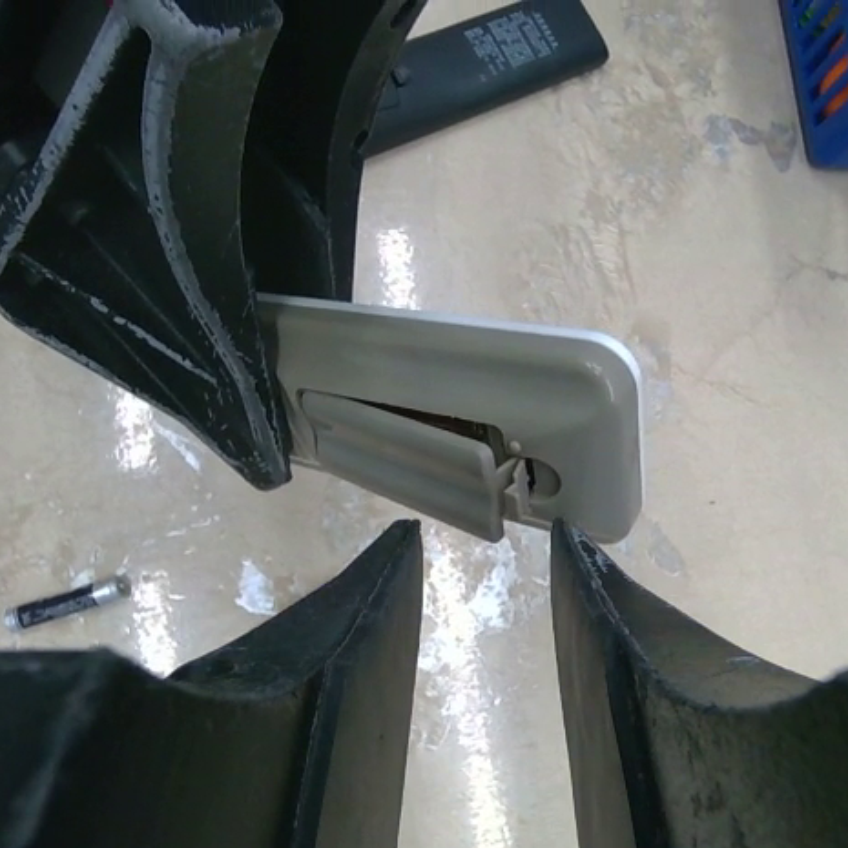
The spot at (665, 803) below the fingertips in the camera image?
Yes.
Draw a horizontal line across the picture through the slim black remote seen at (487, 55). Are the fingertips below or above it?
Below.
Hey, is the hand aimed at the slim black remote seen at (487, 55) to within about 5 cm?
Yes.
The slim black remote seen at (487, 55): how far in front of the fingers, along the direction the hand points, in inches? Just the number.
11.8
